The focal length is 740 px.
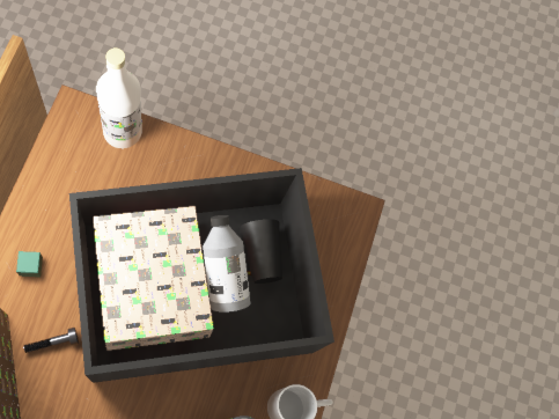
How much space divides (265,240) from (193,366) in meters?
0.257

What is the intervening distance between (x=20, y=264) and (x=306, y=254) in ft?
1.671

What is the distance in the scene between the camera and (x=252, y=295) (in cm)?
138.3

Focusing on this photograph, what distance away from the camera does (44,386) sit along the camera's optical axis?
4.189ft

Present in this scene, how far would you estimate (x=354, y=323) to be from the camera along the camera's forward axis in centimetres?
227.3

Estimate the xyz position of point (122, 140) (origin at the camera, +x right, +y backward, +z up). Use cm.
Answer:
(-30.0, -139.0, 13.1)

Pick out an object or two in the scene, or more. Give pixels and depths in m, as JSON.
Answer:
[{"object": "mug", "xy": [294, 406], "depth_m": 1.336}, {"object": "bottle", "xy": [226, 267], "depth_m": 1.193}]

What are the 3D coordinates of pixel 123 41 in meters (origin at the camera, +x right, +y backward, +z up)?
(-0.520, -2.425, 0.562)

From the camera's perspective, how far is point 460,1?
2677 mm

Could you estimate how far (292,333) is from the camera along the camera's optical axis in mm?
1375

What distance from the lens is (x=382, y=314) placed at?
229.6 cm

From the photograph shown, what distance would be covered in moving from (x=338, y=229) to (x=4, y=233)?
0.636 metres

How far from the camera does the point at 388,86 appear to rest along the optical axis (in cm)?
253.2

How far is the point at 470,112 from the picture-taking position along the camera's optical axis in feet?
8.368

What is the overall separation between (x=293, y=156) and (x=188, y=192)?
3.763ft
